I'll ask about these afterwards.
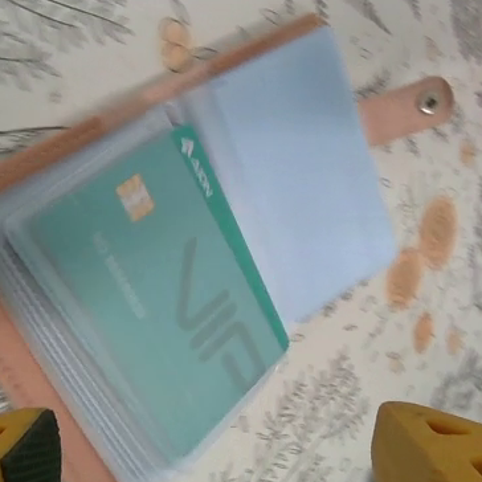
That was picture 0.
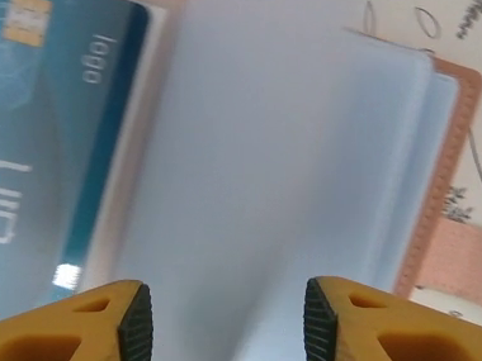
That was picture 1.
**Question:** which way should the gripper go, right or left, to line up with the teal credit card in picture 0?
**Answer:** left

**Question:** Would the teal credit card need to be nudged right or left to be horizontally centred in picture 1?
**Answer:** right

